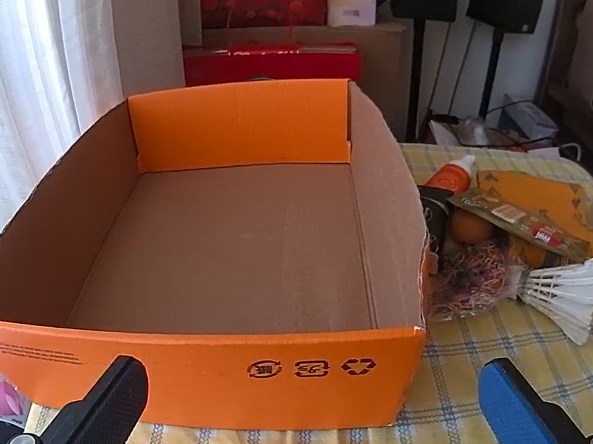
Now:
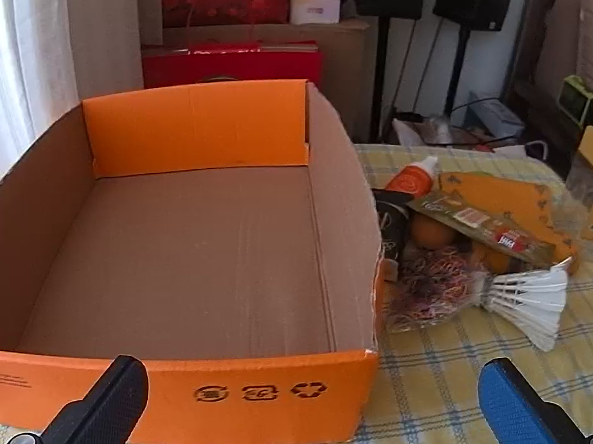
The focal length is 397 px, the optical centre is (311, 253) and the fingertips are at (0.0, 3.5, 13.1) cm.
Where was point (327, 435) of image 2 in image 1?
[372, 417]
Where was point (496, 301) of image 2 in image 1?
[532, 294]
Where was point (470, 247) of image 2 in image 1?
[507, 242]
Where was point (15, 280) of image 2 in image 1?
[61, 267]
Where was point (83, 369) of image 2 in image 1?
[138, 344]
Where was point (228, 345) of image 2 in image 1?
[276, 328]
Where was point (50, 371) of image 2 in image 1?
[103, 346]
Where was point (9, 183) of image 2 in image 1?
[56, 175]
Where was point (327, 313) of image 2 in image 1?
[370, 302]
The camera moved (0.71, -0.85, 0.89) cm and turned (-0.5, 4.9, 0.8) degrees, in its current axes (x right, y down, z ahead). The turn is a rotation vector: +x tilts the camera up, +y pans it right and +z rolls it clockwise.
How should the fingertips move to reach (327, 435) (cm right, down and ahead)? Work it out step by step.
Same point in image 1: (372, 417)
Lens distortion: too large to triangulate
Estimated depth ≈ 18.5 cm
Right of the camera ≈ 0.8 cm
Down from the camera ≈ 9.2 cm
Offset = (right, down, depth) - fingertips = (0.8, 9.2, 18.5) - (0.0, 3.5, 13.1) = (0.8, 5.7, 5.4) cm
Between the fingers? no
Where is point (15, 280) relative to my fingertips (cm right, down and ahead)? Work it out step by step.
Same point in image 1: (61, 267)
Lens distortion: too large to triangulate
Estimated depth ≈ 22.1 cm
Right of the camera ≈ -20.8 cm
Down from the camera ≈ 1.9 cm
Offset = (right, down, depth) - fingertips = (-20.8, 1.9, 22.1) - (0.0, 3.5, 13.1) = (-20.8, -1.6, 9.0) cm
Between the fingers? no
